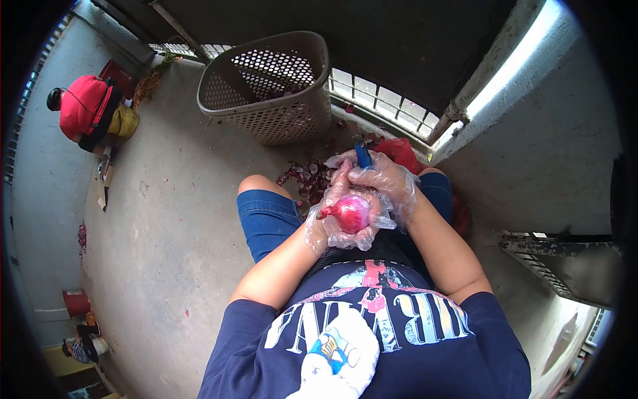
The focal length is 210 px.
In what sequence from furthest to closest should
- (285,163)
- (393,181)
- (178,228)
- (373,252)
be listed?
(178,228) → (285,163) → (373,252) → (393,181)

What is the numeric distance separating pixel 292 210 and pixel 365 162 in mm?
246

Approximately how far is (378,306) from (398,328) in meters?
0.040

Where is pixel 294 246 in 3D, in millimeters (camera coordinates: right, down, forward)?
(-35, 69, 316)

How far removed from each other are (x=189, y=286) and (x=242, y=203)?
2.830ft

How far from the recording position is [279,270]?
0.303 meters

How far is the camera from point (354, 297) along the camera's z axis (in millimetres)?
228

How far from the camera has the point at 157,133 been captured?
1067 millimetres

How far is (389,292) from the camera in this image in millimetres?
223

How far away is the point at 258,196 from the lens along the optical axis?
0.445m

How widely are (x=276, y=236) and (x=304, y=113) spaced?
389mm

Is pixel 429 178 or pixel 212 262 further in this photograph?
pixel 212 262

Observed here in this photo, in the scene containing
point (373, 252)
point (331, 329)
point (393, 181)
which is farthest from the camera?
point (373, 252)

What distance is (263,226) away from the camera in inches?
16.78

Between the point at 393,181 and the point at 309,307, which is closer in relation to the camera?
the point at 309,307

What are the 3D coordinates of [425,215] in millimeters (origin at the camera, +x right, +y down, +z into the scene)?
(163, 19, 273)

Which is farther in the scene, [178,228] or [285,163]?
[178,228]

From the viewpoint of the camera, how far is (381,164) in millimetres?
275

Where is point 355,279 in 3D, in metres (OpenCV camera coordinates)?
(0.056, 0.111, 0.277)

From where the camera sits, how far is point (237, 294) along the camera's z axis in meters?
0.294

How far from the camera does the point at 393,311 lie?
7.78 inches

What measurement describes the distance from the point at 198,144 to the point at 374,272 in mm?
1138

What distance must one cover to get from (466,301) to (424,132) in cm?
70.8
